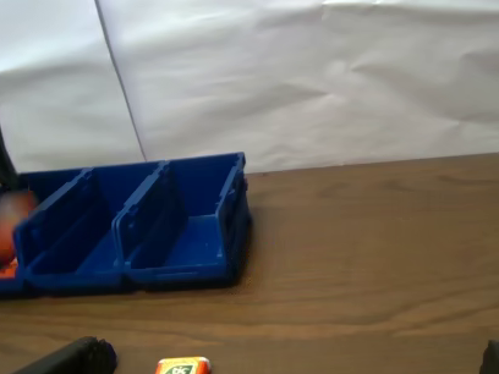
Input: How should I move, left or right, to get my gripper in line with the blue tray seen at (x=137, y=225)? Format: JSON
Output: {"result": "left"}
Input: fingertips to the blue tray, forward component along the gripper's axis only? Measure in m. Format: JSON
Output: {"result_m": 0.27}
